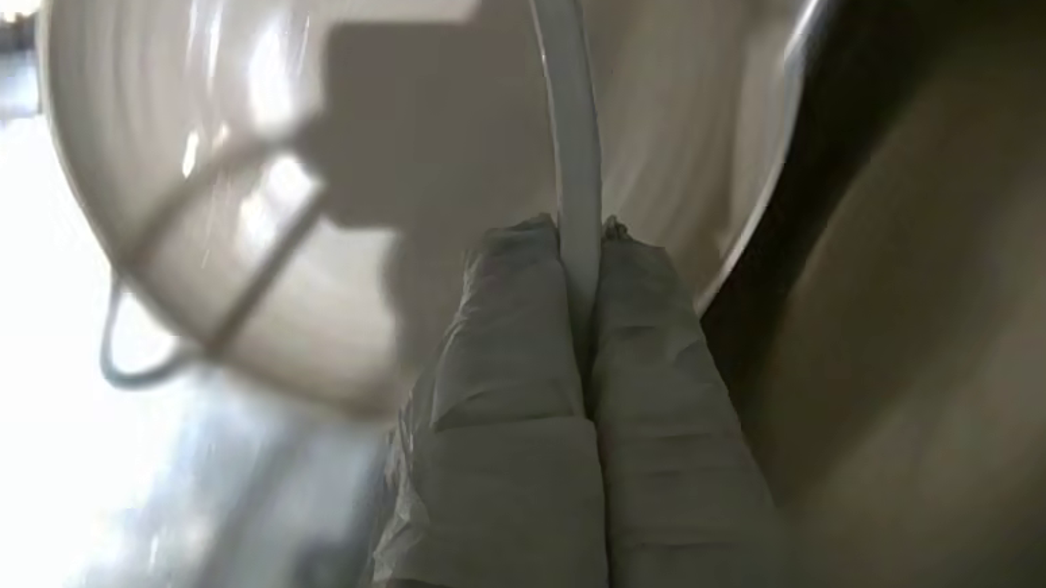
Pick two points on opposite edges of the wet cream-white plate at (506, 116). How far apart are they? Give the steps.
Real size ≈ 21.0 cm
Edges: (50, 116), (791, 116)
Apparent size = 791 − 50 = 741 px
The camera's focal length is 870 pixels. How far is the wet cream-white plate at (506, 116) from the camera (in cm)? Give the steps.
Depth = focal length × real size ÷ apparent size = 870 × 21.0 ÷ 741 = 24.7 cm
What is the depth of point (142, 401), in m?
0.270
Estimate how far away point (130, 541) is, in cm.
27.9
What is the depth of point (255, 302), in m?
0.257
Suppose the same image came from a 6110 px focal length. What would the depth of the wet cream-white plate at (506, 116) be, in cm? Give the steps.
Depth = focal length × real size ÷ apparent size = 6110 × 21.0 ÷ 741 = 173.2 cm
